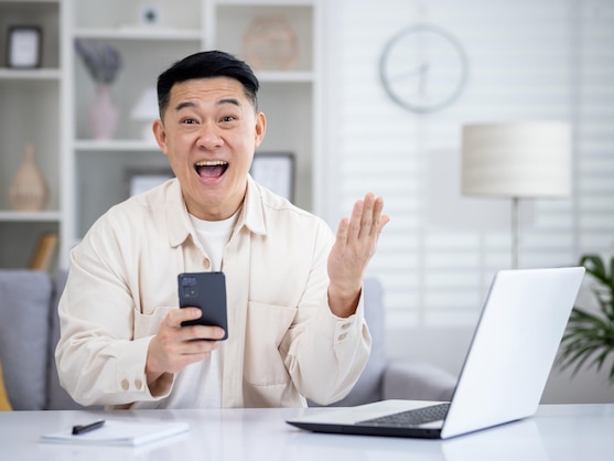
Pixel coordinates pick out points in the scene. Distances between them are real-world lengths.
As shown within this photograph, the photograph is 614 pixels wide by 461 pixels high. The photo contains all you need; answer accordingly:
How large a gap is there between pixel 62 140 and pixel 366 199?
2614mm

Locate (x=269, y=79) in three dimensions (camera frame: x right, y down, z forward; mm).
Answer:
(-160, -640, 3886)

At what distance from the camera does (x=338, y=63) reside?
4.08 metres

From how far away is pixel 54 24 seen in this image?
4.04 m

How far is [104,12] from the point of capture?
161 inches

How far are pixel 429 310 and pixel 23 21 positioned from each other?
2.21 metres

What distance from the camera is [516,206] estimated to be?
12.0 ft

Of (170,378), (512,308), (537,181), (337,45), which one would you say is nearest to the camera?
(512,308)

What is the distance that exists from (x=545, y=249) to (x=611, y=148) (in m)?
0.55

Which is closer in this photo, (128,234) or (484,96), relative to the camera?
(128,234)

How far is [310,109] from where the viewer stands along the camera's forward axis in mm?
4164

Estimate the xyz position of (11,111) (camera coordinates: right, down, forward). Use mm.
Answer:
(-1312, -526, 4046)

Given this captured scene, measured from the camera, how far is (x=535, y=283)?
4.36 ft

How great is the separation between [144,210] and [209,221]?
138mm

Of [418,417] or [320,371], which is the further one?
[320,371]

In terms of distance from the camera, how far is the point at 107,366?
1.61m

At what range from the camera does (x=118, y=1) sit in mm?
4088

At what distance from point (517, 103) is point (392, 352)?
126 cm

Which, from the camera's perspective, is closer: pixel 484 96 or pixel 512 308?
pixel 512 308

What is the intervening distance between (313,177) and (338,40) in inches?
25.3

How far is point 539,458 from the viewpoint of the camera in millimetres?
1171

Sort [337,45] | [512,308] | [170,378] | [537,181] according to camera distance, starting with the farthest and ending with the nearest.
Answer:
[337,45] → [537,181] → [170,378] → [512,308]

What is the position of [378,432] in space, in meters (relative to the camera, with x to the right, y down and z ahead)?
(0.10, 0.29, 1.29)
